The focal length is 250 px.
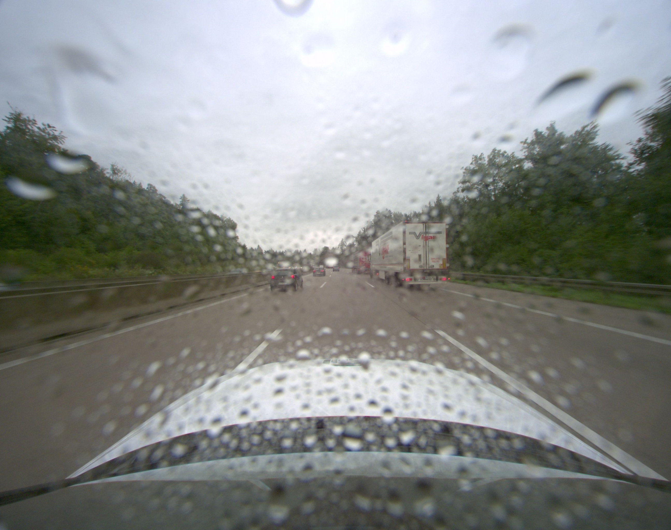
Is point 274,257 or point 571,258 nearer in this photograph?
point 274,257

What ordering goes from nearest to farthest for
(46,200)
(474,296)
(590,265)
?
(474,296)
(590,265)
(46,200)

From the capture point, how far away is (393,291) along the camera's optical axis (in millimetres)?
13653

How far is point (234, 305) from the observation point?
33.5 feet

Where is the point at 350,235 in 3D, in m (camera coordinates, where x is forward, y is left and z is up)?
(41.29, -1.70, 4.51)

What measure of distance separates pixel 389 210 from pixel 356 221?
27657 millimetres

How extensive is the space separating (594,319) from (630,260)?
777 centimetres

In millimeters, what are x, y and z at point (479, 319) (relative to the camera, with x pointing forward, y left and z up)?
(6873, -3825, -1502)

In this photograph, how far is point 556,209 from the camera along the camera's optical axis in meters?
35.0

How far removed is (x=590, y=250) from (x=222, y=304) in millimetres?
19694

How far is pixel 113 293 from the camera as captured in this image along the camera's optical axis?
7372 mm

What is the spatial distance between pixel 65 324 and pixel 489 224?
31.8 metres

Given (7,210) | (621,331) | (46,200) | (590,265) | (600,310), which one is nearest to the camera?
(621,331)

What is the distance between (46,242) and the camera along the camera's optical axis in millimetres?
38441

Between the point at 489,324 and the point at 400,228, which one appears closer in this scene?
the point at 489,324

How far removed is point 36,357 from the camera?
443cm

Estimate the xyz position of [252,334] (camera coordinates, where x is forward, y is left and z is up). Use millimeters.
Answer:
(5712, 1992, -1590)

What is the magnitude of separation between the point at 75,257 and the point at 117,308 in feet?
135

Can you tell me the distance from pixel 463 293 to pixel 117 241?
6748 cm

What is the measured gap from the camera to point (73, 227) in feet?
148

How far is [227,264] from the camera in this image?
69.6m

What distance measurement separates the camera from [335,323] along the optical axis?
21.9ft

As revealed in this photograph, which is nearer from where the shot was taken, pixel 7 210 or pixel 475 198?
pixel 475 198
